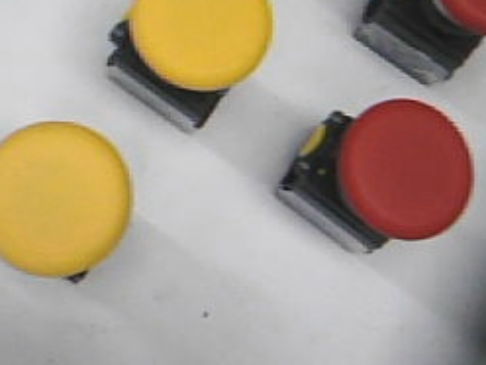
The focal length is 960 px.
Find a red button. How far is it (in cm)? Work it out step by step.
Location: (406, 171)
Opposite edges: (404, 101), (404, 238)
Size in pixels = 238 - 101 = 137 px
Physical size: about 3.7 cm
Distance = focal length * physical size / size in pixels = 960 * 3.7 / 137 = 25.9 cm
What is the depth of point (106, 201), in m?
0.239
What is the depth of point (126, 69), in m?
0.293
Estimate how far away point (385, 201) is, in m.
0.255
